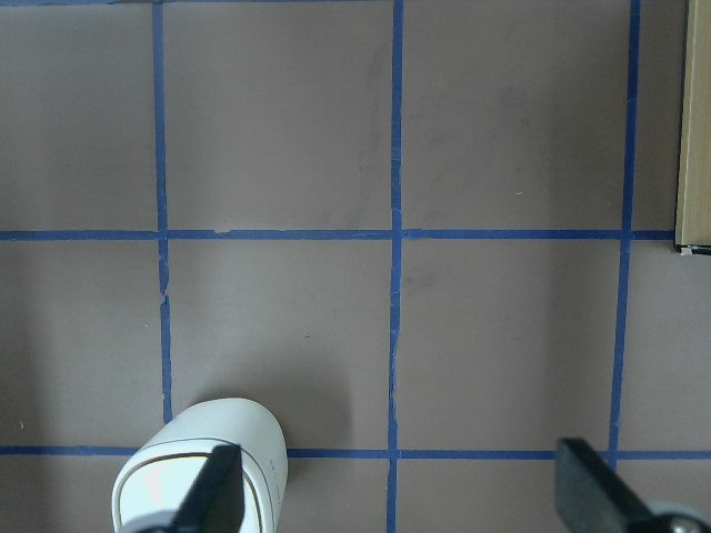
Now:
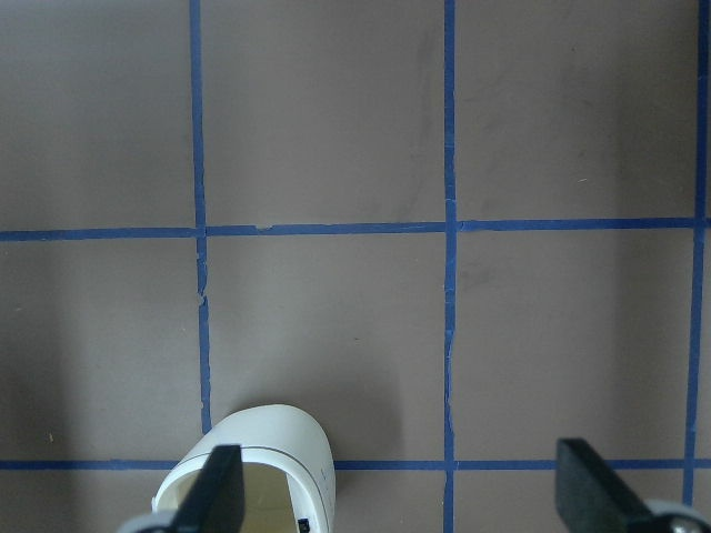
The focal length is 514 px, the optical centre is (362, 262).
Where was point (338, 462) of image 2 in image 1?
[291, 450]
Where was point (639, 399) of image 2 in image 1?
[568, 395]
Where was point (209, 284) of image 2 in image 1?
[170, 284]
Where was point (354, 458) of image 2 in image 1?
[306, 446]
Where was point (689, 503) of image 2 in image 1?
hidden
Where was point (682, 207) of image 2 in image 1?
[610, 220]
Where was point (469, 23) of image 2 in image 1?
[416, 44]
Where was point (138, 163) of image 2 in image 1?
[103, 170]
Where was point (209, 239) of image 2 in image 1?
[170, 242]
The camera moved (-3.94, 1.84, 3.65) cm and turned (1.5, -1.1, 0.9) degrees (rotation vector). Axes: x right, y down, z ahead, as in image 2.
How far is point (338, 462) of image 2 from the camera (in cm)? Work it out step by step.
In image 1: (291, 450)
Lens distortion: small
With the camera's turn undone = (291, 450) rotated by (-1.5, 1.1, -0.9) degrees = (303, 466)
Disparity in x = 303 - 338 = -35 px
Pixels from centre = 303 - 362 = -59 px
Depth = (focal length · move right - pixels from centre · move ahead) / disparity = (514 · (-3.94) - (-59) · 3.65) / (-35) = (-2025.16 - (-215.35)) / (-35) = -1809.81 / (-35) = 51.7 cm
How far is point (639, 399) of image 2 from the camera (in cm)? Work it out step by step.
In image 1: (568, 395)
Lens distortion: small
With the camera's turn undone = (568, 395) rotated by (-1.5, 1.1, -0.9) degrees = (583, 407)
Disparity in x = 583 - 639 = -56 px
Pixels from centre = 583 - 362 = 221 px
Depth = (focal length · move right - pixels from centre · move ahead) / disparity = (514 · (-3.94) - 221 · 3.65) / (-56) = (-2025.16 - 806.65) / (-56) = -2831.81 / (-56) = 50.6 cm
